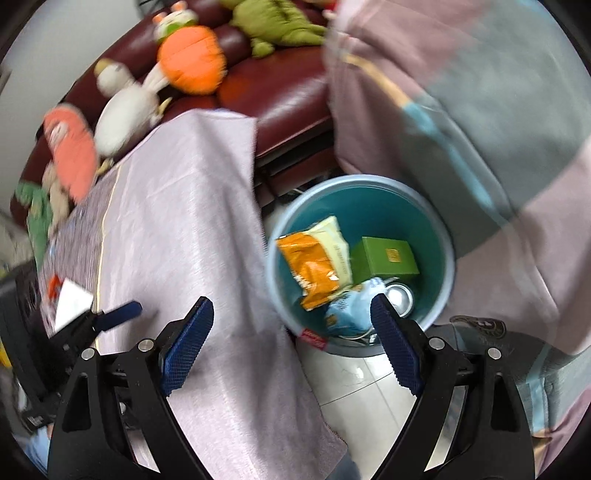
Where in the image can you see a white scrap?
[72,304]

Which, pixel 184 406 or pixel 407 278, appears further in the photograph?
pixel 407 278

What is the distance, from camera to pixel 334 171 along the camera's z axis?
2.651ft

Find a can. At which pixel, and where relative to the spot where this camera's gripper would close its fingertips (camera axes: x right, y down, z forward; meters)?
(399,297), offset (0.148, 0.047, 0.156)

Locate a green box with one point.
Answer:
(388, 256)

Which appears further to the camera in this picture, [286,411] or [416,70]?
[286,411]

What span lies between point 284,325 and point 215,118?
47.0cm

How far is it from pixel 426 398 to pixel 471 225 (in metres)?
0.189

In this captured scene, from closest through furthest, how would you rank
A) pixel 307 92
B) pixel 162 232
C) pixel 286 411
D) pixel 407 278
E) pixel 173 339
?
pixel 173 339 < pixel 286 411 < pixel 162 232 < pixel 407 278 < pixel 307 92

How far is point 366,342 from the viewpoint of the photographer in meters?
0.227

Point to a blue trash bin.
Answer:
(369, 210)

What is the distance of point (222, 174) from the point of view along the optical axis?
1.211 feet

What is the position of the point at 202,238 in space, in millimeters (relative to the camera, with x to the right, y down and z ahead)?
(-111, 1, 266)

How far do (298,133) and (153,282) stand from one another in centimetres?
45.0

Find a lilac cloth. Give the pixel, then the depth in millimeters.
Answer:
[184,221], 278 millimeters

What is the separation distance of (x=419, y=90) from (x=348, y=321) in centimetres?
26.9

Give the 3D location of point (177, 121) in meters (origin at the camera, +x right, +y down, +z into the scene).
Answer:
(-0.263, -0.266, 0.423)

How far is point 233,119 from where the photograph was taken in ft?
1.551

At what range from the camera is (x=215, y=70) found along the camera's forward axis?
616 millimetres

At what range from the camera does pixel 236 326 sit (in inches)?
9.02

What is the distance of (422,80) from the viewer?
0.548ft

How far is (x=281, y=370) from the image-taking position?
0.261 m

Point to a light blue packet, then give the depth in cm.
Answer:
[347,306], 25.4 cm
